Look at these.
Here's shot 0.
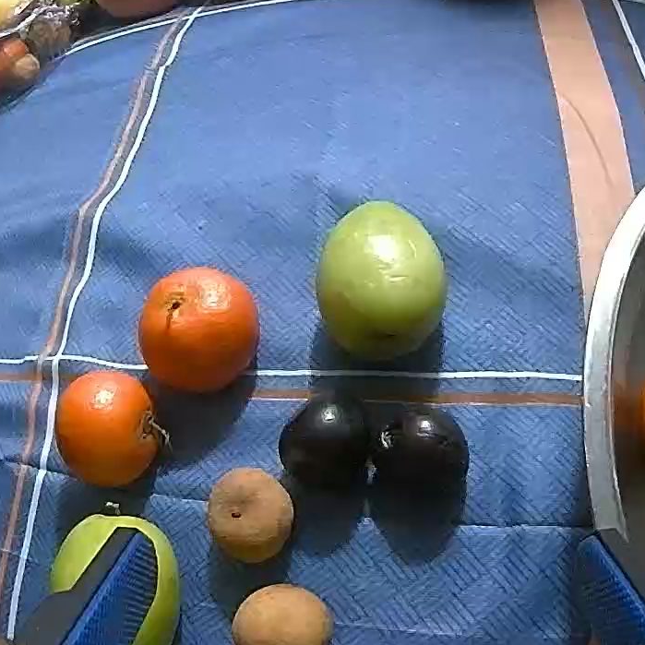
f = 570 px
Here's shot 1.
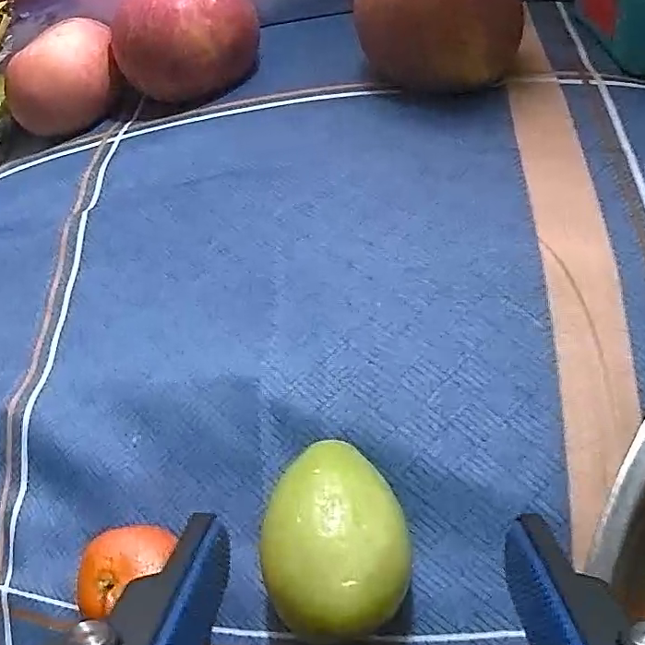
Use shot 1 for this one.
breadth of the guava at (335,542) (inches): 1.5
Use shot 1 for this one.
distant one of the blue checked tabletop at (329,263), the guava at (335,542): blue checked tabletop
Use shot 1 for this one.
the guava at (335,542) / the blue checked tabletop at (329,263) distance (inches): 4.1
